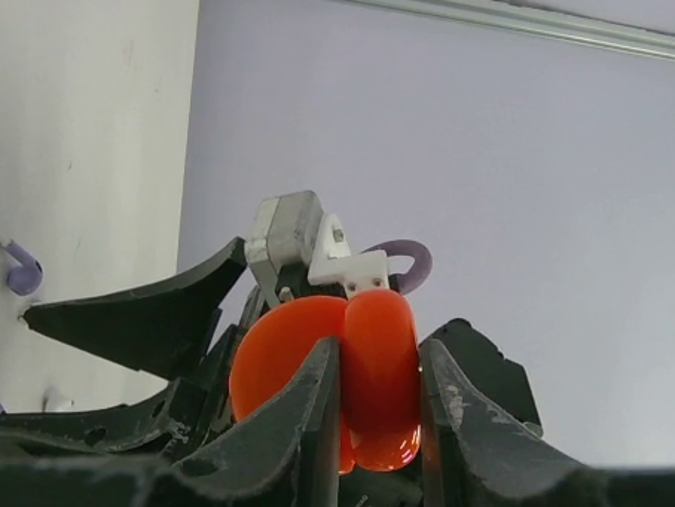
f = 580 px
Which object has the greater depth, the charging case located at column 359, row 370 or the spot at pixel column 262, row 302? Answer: spot at pixel column 262, row 302
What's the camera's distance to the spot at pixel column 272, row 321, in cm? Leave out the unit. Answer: 16.0
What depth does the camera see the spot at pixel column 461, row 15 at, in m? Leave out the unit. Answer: 0.840
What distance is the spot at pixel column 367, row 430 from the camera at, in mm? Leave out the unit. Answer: 138
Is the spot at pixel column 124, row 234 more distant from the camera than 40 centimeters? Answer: yes
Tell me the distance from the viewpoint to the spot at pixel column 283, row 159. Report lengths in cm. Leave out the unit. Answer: 84.6
